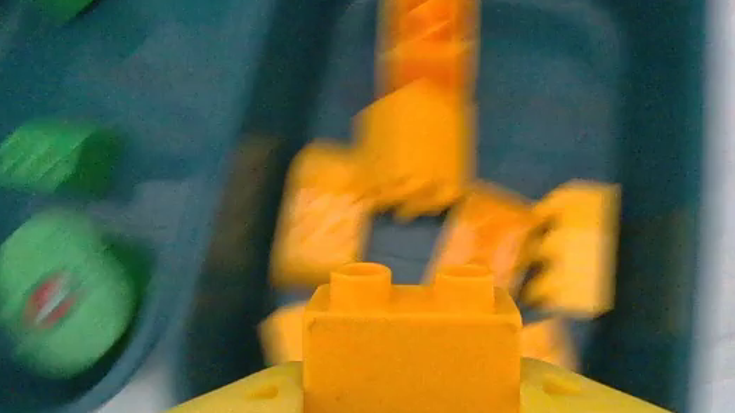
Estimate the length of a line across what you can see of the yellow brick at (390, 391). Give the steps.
True span ≈ 2.9 cm
Endpoints: (305, 391), (517, 391)
Apparent span = 517 − 305 = 212 px
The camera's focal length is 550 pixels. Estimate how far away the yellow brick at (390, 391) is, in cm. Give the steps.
Depth = focal length × true span ÷ apparent span = 550 × 2.9 ÷ 212 = 7.5 cm
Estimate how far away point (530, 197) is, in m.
0.244
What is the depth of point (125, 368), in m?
0.170
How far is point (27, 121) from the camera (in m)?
0.261
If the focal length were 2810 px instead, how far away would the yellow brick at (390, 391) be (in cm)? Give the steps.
Depth = focal length × true span ÷ apparent span = 2810 × 2.9 ÷ 212 = 38.4 cm
